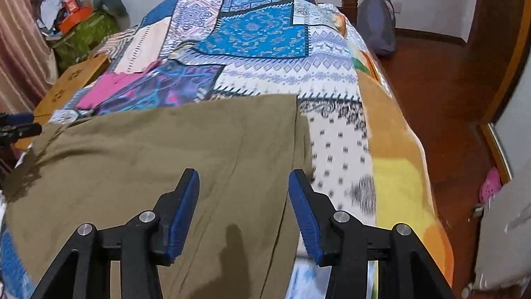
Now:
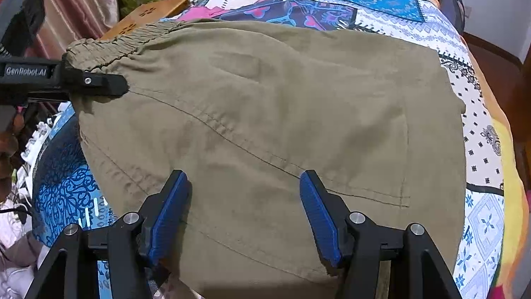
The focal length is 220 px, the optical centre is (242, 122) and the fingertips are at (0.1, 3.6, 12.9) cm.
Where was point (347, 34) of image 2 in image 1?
[194, 108]
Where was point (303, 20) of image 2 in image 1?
[165, 96]
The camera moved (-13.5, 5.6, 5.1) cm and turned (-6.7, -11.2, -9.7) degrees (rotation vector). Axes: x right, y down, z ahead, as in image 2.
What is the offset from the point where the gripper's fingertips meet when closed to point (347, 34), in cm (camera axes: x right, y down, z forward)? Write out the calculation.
Match in image 1: (194, 108)
Lens distortion: too large to triangulate
Depth by eye ≈ 23.7 cm
Right of the camera ≈ 13.2 cm
Down from the camera ≈ -11.0 cm
Offset = (right, down, depth) - fingertips = (13.2, -11.0, 23.7) - (0.1, 3.6, 12.9) = (13.1, -14.6, 10.8) cm
Between the fingers? no
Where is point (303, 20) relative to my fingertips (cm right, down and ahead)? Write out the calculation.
Match in image 1: (165, 96)
Lens distortion: too large to triangulate
Depth by eye ≈ 29.4 cm
Right of the camera ≈ 9.1 cm
Down from the camera ≈ -15.2 cm
Offset = (right, down, depth) - fingertips = (9.1, -15.2, 29.4) - (0.1, 3.6, 12.9) = (9.0, -18.8, 16.5) cm
Between the fingers? no
